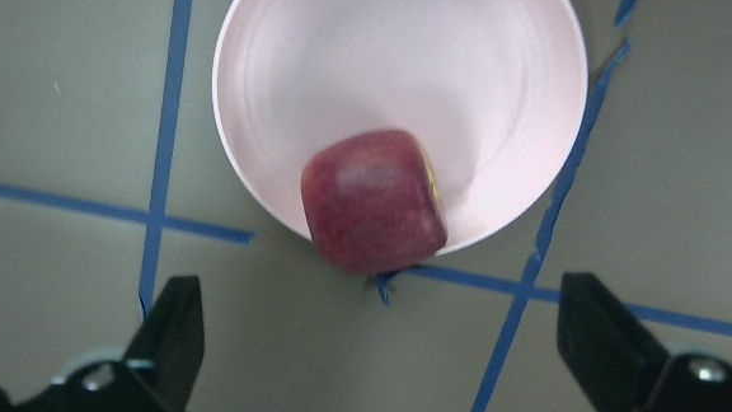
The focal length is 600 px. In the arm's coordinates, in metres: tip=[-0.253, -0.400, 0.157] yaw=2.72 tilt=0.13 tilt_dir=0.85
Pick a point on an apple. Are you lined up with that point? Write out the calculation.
Apple: pixel (371, 200)
Going straight down, the gripper lands at: (375, 102)
Gap right in the picture ≈ -0.002 m
Gap up in the picture ≈ -0.033 m
Picture right, in the arm's axes = (cos(yaw), sin(yaw)) = (cos(2.72), sin(2.72)) = (-0.912, 0.409)
Picture up, in the arm's axes = (-sin(yaw), cos(yaw)) = (-0.409, -0.912)
Move = gap right * picture right + gap up * picture up = -0.002 * (-0.912, 0.409) + (-0.033) * (-0.409, -0.912) = (0.015, 0.029) m
Target = tip + move = (-0.253, -0.400) + (0.015, 0.029) = (-0.238, -0.371) m
Length of the move = sqrt(0.015^2 + 0.029^2) = 0.033 m
Lined up (within 0.02 m)? 0.033 >= 0.02, so no
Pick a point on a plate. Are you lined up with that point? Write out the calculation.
Plate: pixel (408, 15)
Going straight down, the gripper lands at: (375, 102)
Gap right in the picture ≈ 0.019 m
Gap up in the picture ≈ 0.049 m
Picture right, in the arm's axes = (cos(yaw), sin(yaw)) = (cos(2.72), sin(2.72)) = (-0.912, 0.409)
Picture up, in the arm's axes = (-sin(yaw), cos(yaw)) = (-0.409, -0.912)
Move = gap right * picture right + gap up * picture up = 0.019 * (-0.912, 0.409) + 0.049 * (-0.409, -0.912) = (-0.037, -0.037) m
Target = tip + move = (-0.253, -0.400) + (-0.037, -0.037) = (-0.290, -0.437) m
Length of the move = sqrt((-0.037)^2 + (-0.037)^2) = 0.052 m
Lined up (within 0.02 m)? 0.052 >= 0.02, so no
